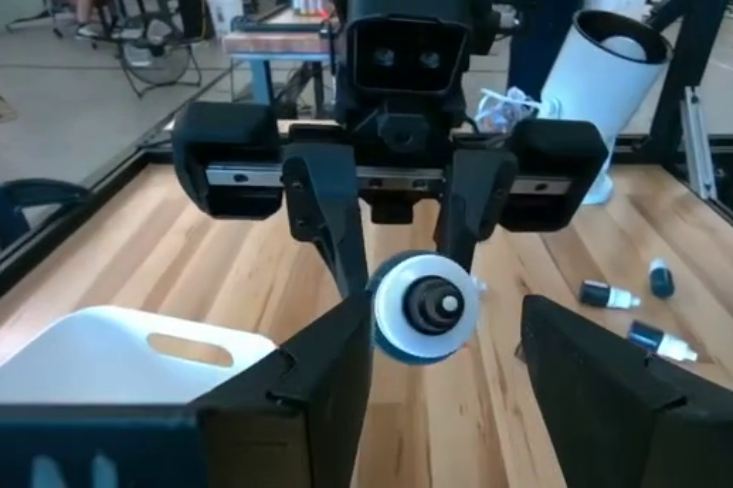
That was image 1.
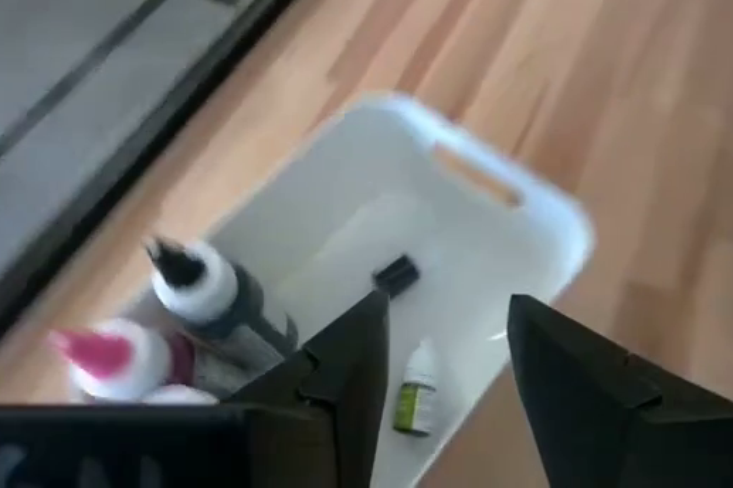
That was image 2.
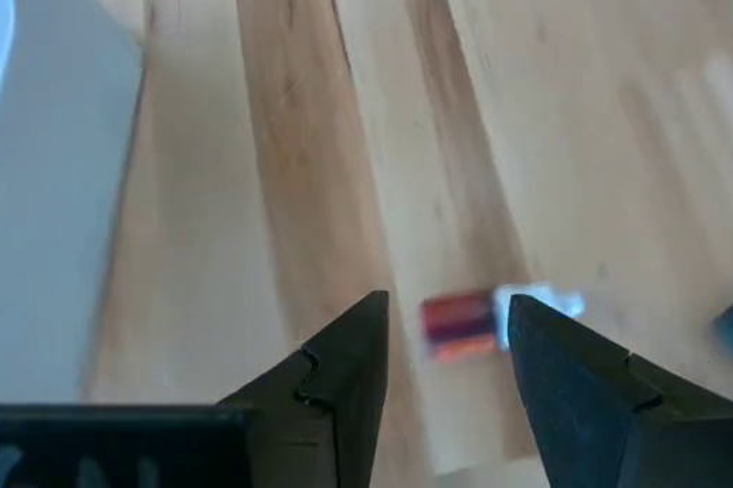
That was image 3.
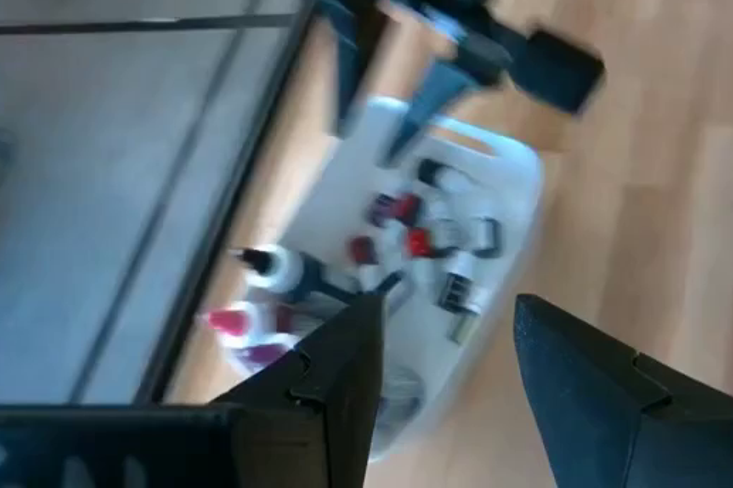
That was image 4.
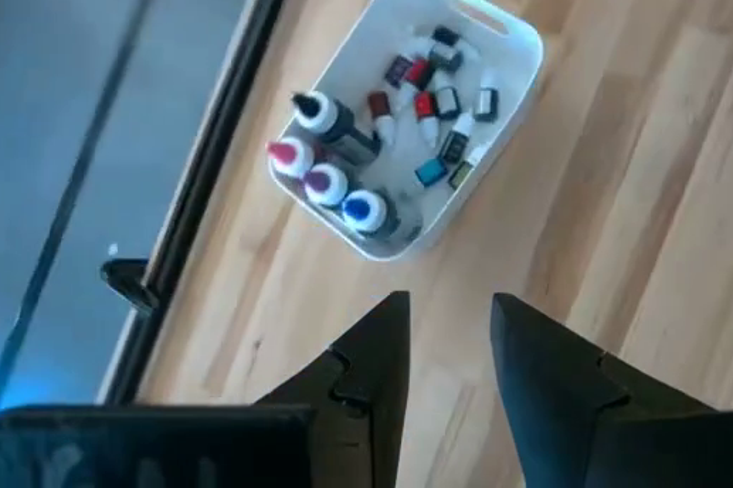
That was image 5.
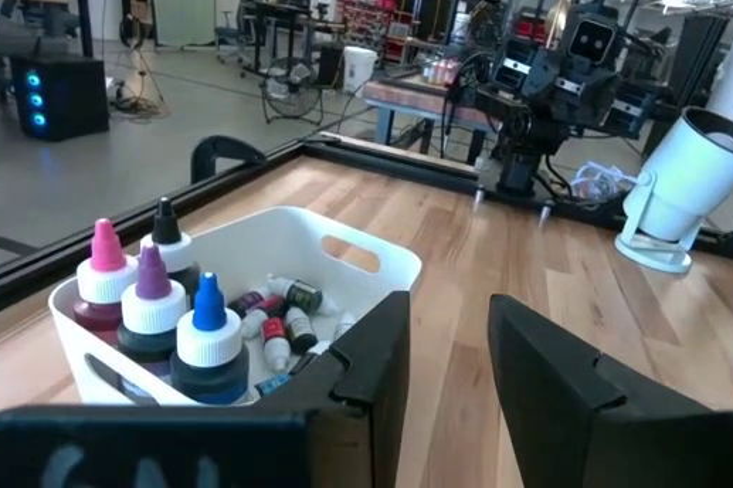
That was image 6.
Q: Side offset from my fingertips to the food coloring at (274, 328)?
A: 11.5 cm left
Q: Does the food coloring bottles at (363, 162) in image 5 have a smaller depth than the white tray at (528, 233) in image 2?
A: no
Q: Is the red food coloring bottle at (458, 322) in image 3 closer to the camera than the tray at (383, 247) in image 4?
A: yes
